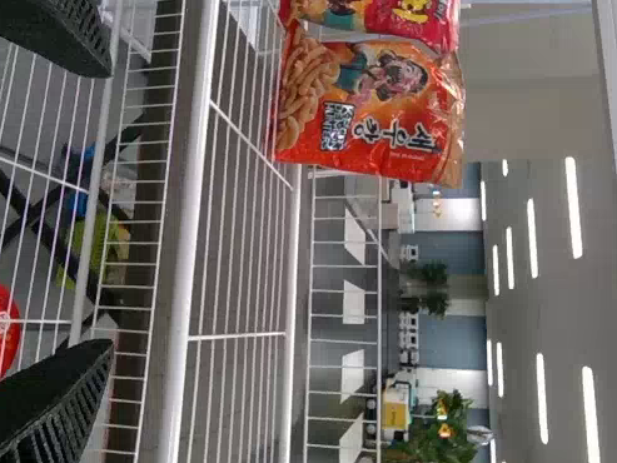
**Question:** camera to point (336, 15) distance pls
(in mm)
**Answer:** The camera is 537 millimetres from point (336, 15).

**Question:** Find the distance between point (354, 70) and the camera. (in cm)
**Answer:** Maybe 53.1 centimetres.

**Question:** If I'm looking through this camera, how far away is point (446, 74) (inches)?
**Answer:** The depth is 21.6 inches.

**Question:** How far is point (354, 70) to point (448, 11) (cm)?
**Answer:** Just about 14.4 centimetres.

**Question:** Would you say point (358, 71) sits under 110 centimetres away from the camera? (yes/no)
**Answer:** Yes.

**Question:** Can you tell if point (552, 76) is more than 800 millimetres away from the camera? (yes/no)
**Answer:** Yes.

